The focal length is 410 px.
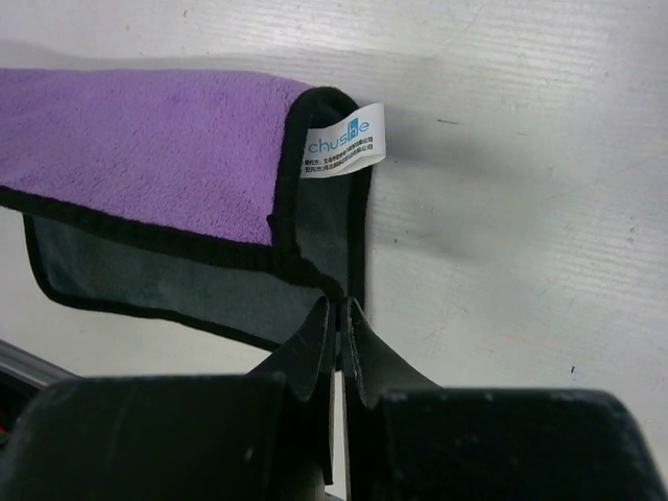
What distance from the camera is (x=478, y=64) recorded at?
0.183 m

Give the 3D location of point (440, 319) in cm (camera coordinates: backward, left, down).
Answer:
(-23.0, -5.5, 3.5)

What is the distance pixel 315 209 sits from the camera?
0.758 feet

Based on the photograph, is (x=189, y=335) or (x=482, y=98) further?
(x=189, y=335)

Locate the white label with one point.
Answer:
[344,141]

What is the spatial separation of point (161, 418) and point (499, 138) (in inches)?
7.59

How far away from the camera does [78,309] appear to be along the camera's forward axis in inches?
13.40

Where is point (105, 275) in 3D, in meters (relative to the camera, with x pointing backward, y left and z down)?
(-0.311, 0.181, 0.014)

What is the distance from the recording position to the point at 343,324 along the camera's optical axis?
115mm

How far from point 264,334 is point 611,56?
0.237 metres

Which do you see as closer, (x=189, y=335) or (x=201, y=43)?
(x=201, y=43)

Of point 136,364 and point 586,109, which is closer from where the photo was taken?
point 586,109

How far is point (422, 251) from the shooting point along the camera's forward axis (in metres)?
0.221

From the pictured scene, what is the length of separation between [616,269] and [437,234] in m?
0.084

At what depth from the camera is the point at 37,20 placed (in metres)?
0.268

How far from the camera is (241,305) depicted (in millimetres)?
275

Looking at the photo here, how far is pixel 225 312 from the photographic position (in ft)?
0.928

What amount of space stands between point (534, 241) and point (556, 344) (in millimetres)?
57
